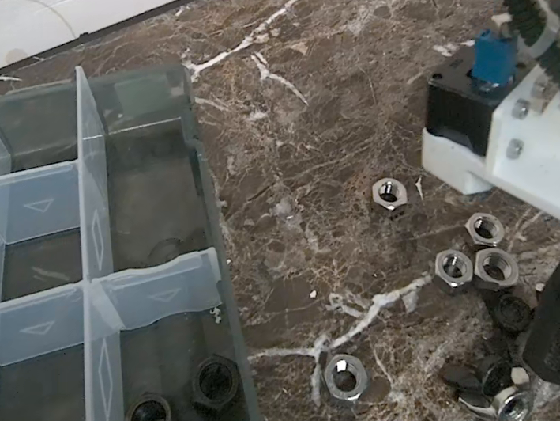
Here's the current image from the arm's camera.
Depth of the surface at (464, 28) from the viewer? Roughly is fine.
Approximately 0.44 m.
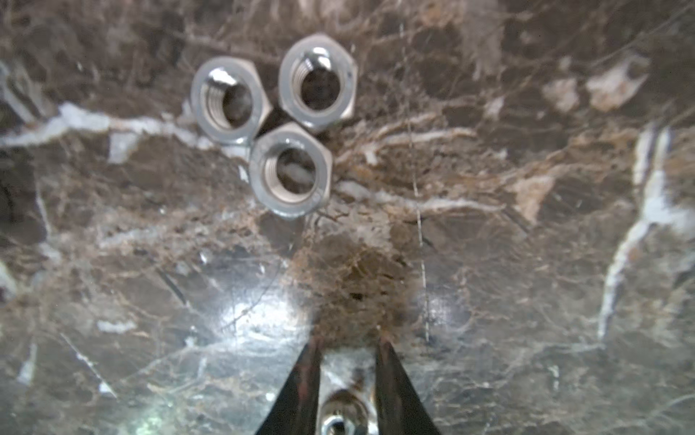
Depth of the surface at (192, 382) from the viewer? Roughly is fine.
Approximately 0.10 m.
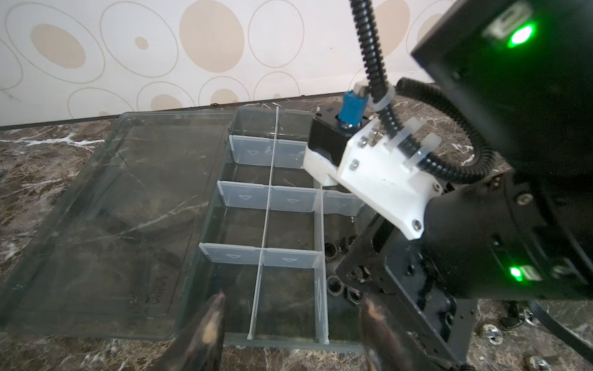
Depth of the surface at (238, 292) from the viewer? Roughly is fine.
Approximately 0.25 m.
